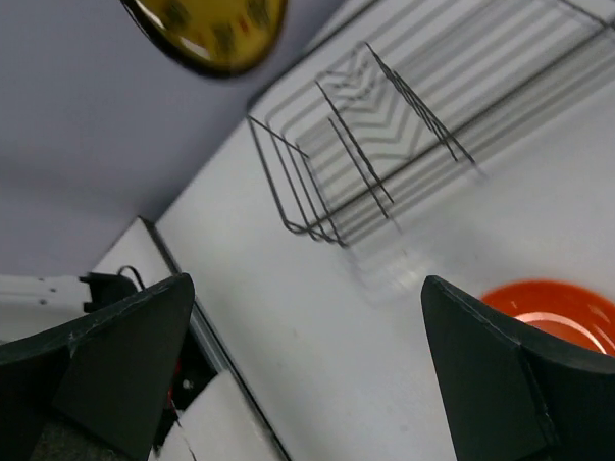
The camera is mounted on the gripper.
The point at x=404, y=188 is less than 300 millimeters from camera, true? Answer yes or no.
No

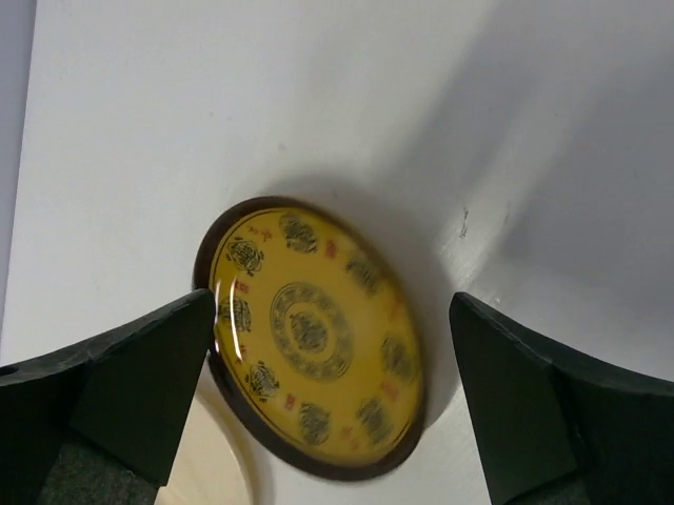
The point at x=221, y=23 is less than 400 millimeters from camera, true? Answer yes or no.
Yes

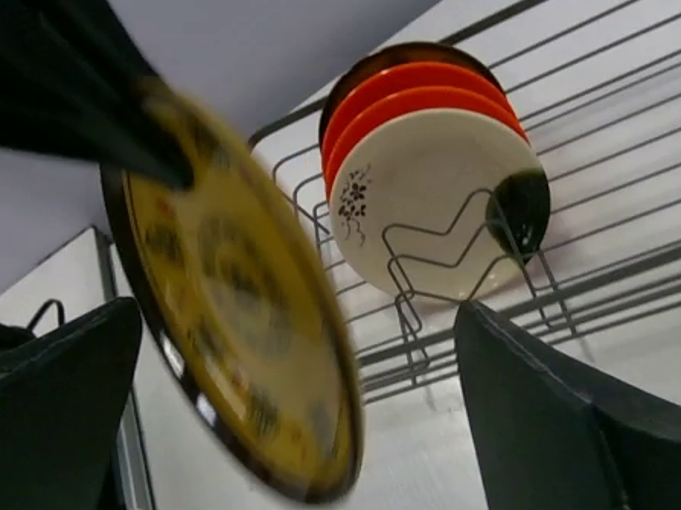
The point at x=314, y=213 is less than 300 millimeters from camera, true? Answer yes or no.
No

